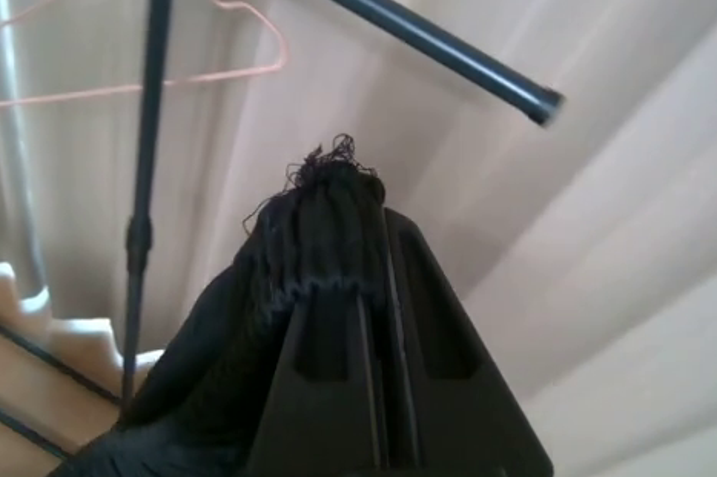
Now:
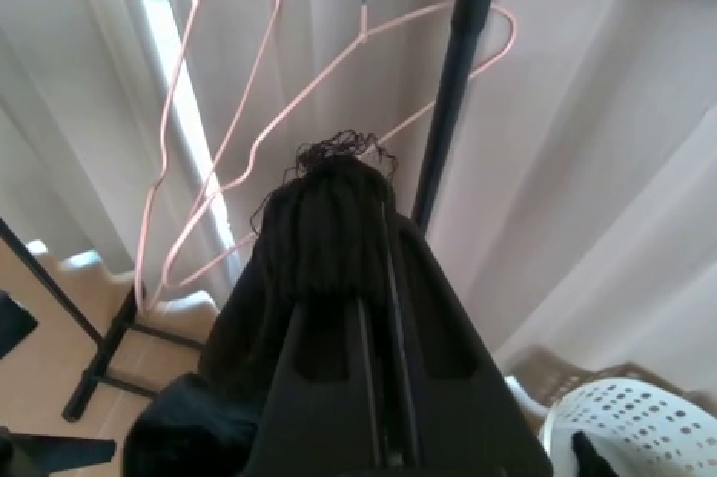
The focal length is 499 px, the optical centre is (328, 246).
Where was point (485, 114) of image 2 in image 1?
[267, 128]
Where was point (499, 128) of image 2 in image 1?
[282, 148]
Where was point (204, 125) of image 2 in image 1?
[18, 61]
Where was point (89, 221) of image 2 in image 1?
out of view
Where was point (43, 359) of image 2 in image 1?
out of view
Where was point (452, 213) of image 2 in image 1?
[236, 224]
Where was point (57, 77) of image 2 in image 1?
out of view
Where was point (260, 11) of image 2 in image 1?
out of view
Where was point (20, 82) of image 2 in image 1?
out of view
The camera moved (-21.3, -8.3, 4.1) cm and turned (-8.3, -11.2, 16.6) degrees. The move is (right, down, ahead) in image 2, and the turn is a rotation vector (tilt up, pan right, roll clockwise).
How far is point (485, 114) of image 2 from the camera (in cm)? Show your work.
Same point in image 1: (267, 128)
Lens distortion: small
With the camera's turn undone = (267, 128) rotated by (8.3, 11.2, -16.6) degrees = (320, 60)
Disparity in x = 320 − 485 = -165 px
Pixels from centre = 320 − 328 = -8 px
Depth = (focal length × move right − pixels from centre × move ahead) / disparity = (499 × (-21.3) − (-8) × 4.1) / (-165) = (-10628.7 − (-32.8)) / (-165) = -10595.9 / (-165) = 64.2 cm
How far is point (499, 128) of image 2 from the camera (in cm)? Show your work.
Same point in image 1: (282, 148)
Lens distortion: small
With the camera's turn undone = (282, 148) rotated by (8.3, 11.2, -16.6) degrees = (341, 75)
Disparity in x = 341 − 499 = -158 px
Pixels from centre = 341 − 328 = 13 px
Depth = (focal length × move right − pixels from centre × move ahead) / disparity = (499 × (-21.3) − 13 × 4.1) / (-158) = (-10628.7 − 53.3) / (-158) = -10682 / (-158) = 67.6 cm
